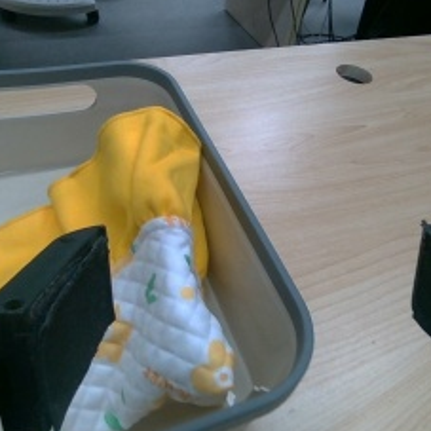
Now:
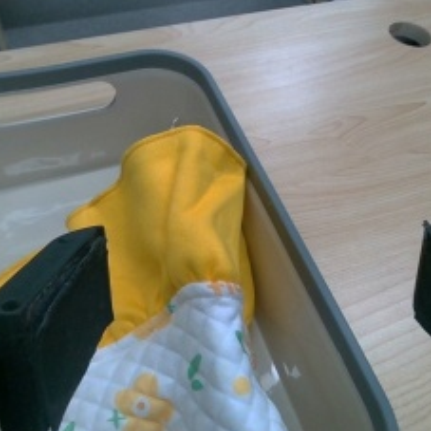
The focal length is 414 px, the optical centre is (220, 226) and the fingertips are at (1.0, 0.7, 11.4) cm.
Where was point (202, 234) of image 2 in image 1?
[160, 181]
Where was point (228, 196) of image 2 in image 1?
[185, 162]
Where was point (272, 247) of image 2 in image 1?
[224, 215]
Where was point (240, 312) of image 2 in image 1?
[189, 245]
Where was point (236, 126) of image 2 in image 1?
[195, 118]
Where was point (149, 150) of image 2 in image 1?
[120, 125]
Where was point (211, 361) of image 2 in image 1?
[164, 276]
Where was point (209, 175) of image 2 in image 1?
[169, 145]
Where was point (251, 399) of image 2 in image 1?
[195, 305]
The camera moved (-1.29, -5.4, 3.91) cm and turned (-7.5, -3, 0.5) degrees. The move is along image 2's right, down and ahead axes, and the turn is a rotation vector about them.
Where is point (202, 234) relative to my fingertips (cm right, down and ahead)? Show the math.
Match in image 1: (160, 181)
Lens distortion: small
Without the rotation = (160, 181) rotated by (7.5, 3, -0.5) degrees = (180, 126)
Disparity in y = 126 - 234 = -108 px
Pixels from centre = 126 - 226 = -100 px
Depth = (focal length * move down - pixels from centre * move ahead) / disparity = (414 * (-5.4) - (-100) * 3.91) / (-108) = (-2235.6 - (-391)) / (-108) = -1844.6 / (-108) = 17.1 cm
Right of the camera = (x - centre x) * depth / focal length = (202 - 220) * 17.1 / 414 = -0.7 cm
Down from the camera = (y - centre y) * depth / focal length = (234 - 226) * 17.1 / 414 = 0.3 cm
From the fingertips = (right, down, depth) - fingertips = (-0.7, 0.3, 17.1) - (1.0, 0.7, 11.4) = (-1.7, -0.4, 5.7) cm
Between the fingers? no
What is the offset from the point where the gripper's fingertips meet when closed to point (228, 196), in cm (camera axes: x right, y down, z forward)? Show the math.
Match in image 1: (185, 162)
Lens distortion: small
Without the rotation = (185, 162) rotated by (7.5, 3, -0.5) degrees = (205, 106)
Disparity in y = 106 - 196 = -90 px
Pixels from centre = 106 - 226 = -120 px
Depth = (focal length * move down - pixels from centre * move ahead) / disparity = (414 * (-5.4) - (-120) * 3.91) / (-90) = (-2235.6 - (-469.2)) / (-90) = -1766.4 / (-90) = 19.6 cm
Right of the camera = (x - centre x) * depth / focal length = (228 - 220) * 19.6 / 414 = 0.4 cm
Down from the camera = (y - centre y) * depth / focal length = (196 - 226) * 19.6 / 414 = -1.4 cm
From the fingertips = (right, down, depth) - fingertips = (0.4, -1.4, 19.6) - (1.0, 0.7, 11.4) = (-0.6, -2.1, 8.2) cm
Between the fingers? no
